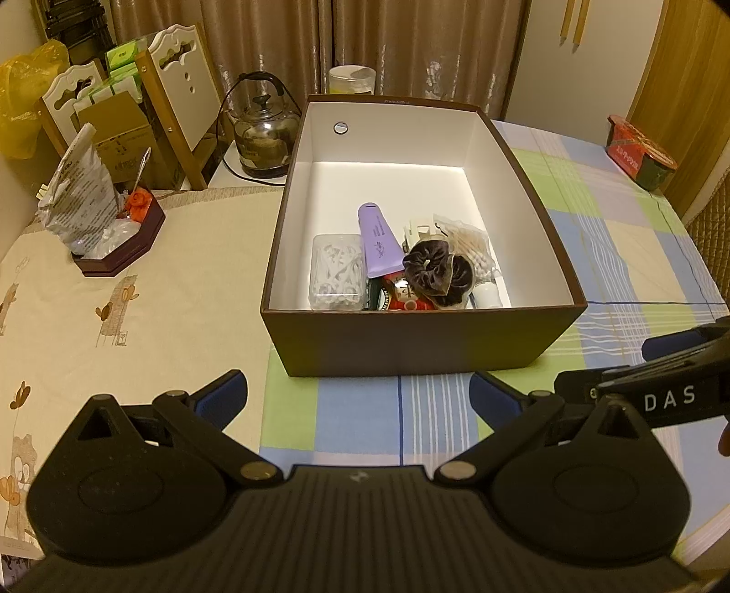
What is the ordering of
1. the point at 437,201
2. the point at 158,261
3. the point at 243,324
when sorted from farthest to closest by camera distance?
1. the point at 158,261
2. the point at 243,324
3. the point at 437,201

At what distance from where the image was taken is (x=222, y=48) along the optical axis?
1.136 meters

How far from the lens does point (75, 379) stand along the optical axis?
1.798ft

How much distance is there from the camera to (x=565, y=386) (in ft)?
0.496

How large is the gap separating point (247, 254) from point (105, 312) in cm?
39.1

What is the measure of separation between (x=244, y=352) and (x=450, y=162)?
49.1 cm

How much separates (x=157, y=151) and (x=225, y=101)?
0.385 m

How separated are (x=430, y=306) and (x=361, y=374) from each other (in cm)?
9.6

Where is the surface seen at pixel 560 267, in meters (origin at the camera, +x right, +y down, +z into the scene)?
(0.176, -0.020, 0.257)

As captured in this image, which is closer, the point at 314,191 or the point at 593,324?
the point at 593,324

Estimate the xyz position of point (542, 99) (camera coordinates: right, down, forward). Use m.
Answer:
(0.709, -0.737, 1.016)

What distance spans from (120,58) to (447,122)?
1.159 meters

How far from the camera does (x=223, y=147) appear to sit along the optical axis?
1110mm

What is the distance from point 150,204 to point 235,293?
39.1 cm

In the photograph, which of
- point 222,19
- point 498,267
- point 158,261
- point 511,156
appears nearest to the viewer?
point 511,156

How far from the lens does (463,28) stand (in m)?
1.078

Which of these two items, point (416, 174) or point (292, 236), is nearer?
point (292, 236)

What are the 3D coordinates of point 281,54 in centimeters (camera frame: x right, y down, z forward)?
(-34.0, -104.6, 121.1)

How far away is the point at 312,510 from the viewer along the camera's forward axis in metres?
0.049

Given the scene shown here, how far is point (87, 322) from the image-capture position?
2.079 feet

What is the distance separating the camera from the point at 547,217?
0.285 m

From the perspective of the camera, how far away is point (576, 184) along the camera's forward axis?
0.513m

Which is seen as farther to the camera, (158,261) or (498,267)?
(158,261)
